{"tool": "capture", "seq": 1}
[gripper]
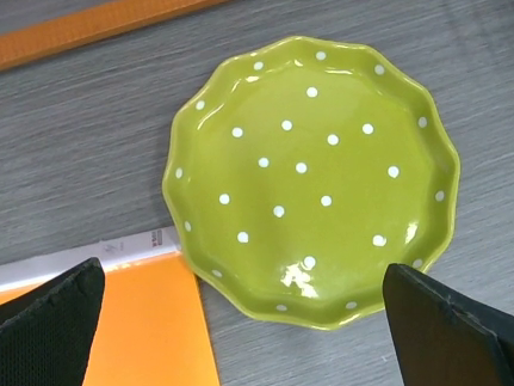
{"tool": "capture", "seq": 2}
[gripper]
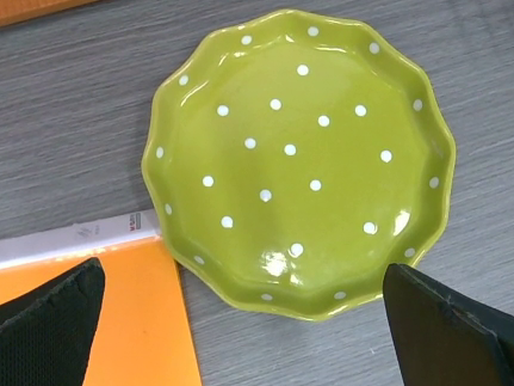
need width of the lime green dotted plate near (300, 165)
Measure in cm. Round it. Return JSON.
{"result_cm": 19}
